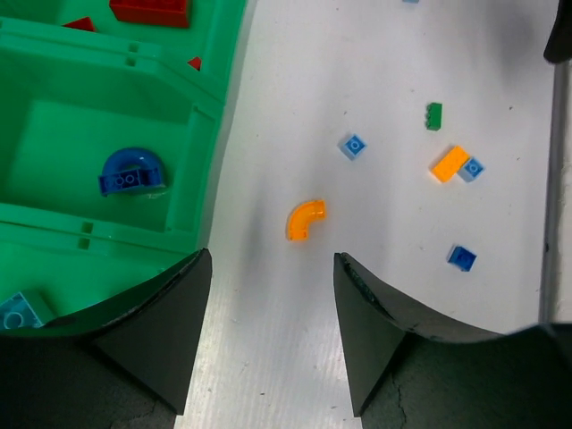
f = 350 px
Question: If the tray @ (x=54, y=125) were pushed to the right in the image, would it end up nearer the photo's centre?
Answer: yes

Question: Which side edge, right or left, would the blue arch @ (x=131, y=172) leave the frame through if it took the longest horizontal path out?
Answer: right

